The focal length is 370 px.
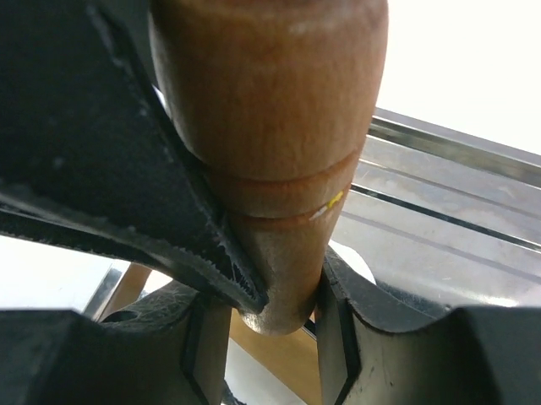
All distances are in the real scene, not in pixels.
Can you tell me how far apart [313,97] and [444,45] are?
0.314 metres

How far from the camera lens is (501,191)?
0.239 m

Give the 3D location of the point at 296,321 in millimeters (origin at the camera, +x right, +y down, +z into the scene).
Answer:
(8, 38, 117)

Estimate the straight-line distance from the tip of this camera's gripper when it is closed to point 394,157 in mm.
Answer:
142

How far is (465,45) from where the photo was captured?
30.2 cm

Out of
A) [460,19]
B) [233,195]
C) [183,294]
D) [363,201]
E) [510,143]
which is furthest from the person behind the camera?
[460,19]

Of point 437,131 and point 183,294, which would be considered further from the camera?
point 437,131

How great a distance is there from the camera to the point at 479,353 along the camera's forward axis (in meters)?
0.034

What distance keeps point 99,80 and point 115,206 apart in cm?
1.4

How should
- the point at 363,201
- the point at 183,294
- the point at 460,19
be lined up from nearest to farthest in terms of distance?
1. the point at 183,294
2. the point at 363,201
3. the point at 460,19

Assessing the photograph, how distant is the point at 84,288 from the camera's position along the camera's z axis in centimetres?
21.3

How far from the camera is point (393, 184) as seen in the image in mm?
242

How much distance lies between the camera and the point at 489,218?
9.05 inches

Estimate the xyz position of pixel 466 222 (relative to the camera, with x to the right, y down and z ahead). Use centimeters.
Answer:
(12.5, 1.3, 22.9)

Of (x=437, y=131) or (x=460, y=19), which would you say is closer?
(x=437, y=131)

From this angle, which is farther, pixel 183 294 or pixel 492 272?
pixel 492 272

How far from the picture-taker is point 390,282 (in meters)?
0.212

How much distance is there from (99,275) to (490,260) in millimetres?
234

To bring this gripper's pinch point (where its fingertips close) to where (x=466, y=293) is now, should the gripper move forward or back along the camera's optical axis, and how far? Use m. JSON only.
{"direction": "forward", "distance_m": 0.059}

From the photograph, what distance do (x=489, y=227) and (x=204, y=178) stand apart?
22.5 cm

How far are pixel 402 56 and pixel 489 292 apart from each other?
0.195 m

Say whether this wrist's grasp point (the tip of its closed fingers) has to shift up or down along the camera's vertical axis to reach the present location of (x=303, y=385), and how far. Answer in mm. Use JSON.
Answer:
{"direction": "down", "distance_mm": 74}

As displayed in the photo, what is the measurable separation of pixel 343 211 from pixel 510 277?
106mm

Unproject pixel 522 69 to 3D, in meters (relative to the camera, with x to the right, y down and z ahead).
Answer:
(0.206, -0.108, 0.289)

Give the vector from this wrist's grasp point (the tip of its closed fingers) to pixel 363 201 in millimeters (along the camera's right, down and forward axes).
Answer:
(59, -19, 87)

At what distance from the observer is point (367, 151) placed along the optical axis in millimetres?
254

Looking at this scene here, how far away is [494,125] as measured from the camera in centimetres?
26.4
